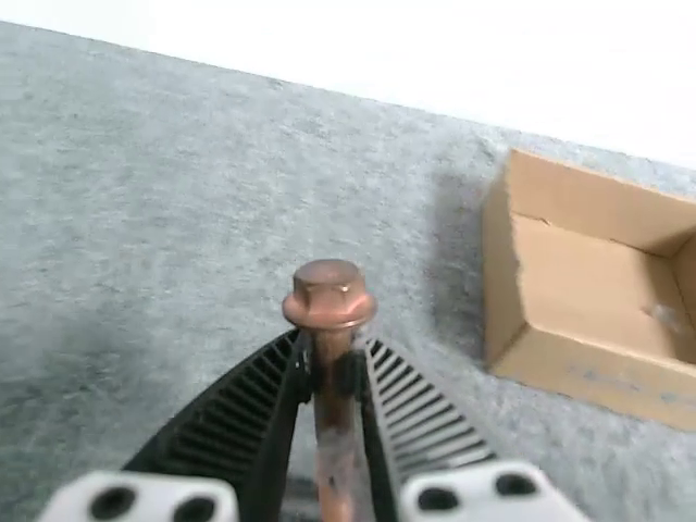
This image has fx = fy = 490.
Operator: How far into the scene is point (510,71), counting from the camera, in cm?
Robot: 42.1 cm
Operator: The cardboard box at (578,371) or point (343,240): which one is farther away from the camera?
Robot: Point (343,240)
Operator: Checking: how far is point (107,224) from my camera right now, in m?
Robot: 0.286 m
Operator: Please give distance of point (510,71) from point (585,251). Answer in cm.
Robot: 17.0 cm
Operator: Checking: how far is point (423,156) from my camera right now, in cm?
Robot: 40.2 cm
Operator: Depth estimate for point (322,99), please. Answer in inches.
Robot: 16.7 in
